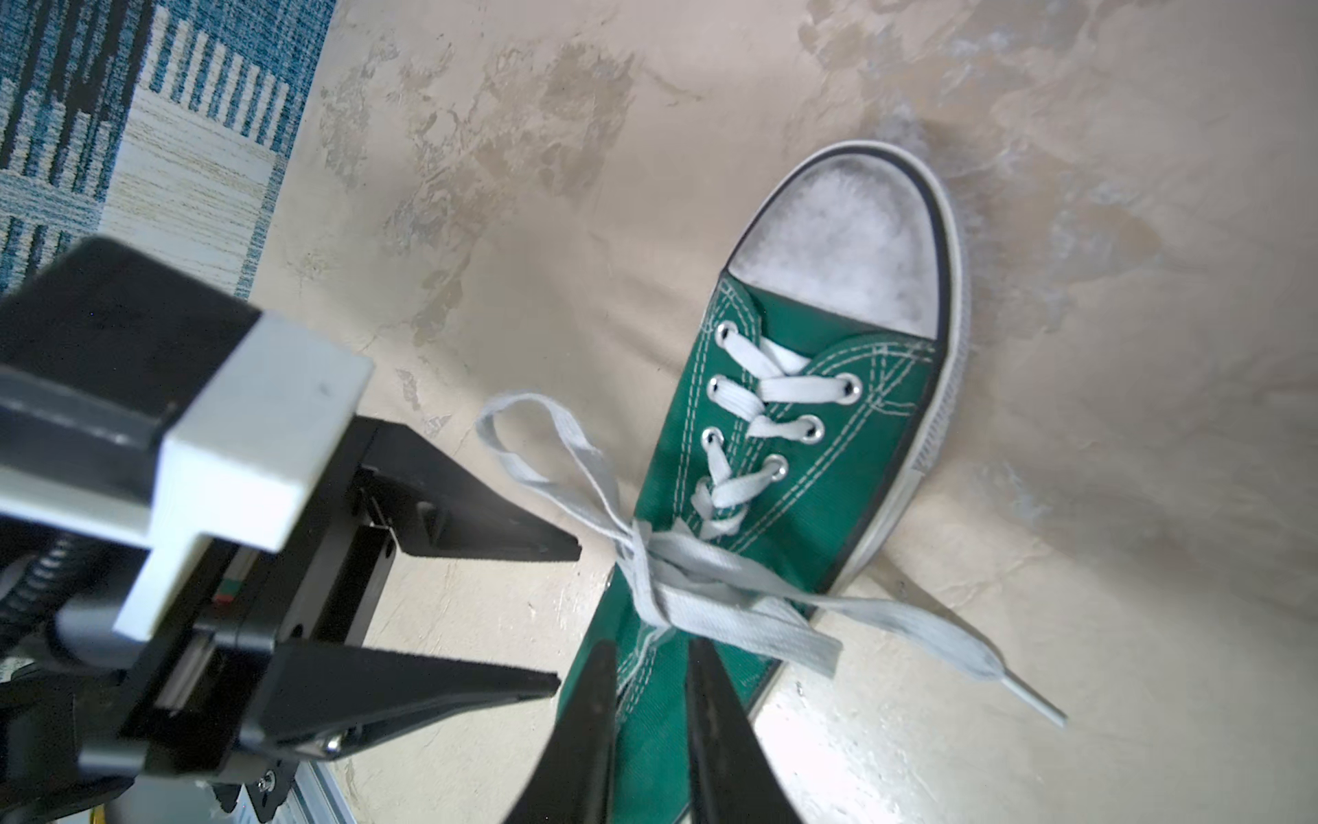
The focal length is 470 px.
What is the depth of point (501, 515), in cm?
16.6
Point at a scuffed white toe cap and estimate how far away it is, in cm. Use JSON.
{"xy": [839, 247], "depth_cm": 14.7}
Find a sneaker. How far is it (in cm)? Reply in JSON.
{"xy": [803, 433], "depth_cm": 15.2}
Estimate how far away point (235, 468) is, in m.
0.077
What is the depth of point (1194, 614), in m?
0.129
